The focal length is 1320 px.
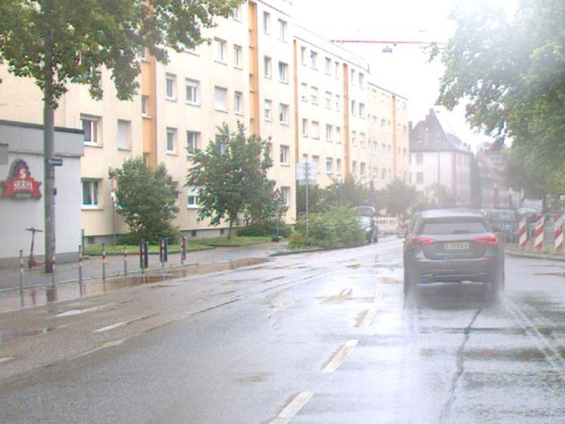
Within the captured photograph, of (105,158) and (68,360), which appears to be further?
(105,158)

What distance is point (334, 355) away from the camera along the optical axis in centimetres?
1428

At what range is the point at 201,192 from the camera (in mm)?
72433

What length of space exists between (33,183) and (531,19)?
1054 inches

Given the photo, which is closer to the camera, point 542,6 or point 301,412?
point 301,412

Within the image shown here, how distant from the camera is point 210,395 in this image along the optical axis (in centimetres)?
1136

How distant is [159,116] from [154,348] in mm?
55677

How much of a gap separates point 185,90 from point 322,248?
50.4 ft

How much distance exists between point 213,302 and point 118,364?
31.3 ft

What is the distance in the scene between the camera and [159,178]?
64047mm

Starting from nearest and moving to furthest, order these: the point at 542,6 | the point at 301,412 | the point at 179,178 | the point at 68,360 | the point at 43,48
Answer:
the point at 301,412
the point at 68,360
the point at 43,48
the point at 542,6
the point at 179,178

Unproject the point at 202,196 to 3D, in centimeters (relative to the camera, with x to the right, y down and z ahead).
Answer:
(-418, -80, 7174)

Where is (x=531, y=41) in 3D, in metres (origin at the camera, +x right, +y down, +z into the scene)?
(12.20, -8.06, 64.23)

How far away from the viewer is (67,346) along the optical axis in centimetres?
1610

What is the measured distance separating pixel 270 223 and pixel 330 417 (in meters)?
70.9

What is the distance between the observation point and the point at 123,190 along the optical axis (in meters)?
63.2

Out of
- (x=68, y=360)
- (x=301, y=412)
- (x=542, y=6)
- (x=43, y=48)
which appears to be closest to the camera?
(x=301, y=412)

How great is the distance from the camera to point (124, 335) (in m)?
17.3

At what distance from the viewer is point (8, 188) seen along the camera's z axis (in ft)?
142

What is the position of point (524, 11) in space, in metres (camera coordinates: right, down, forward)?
(11.58, -9.26, 62.55)

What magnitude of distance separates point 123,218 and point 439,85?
16.9m

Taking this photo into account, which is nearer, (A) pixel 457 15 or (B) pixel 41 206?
(B) pixel 41 206

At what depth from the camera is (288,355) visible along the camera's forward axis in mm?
14394
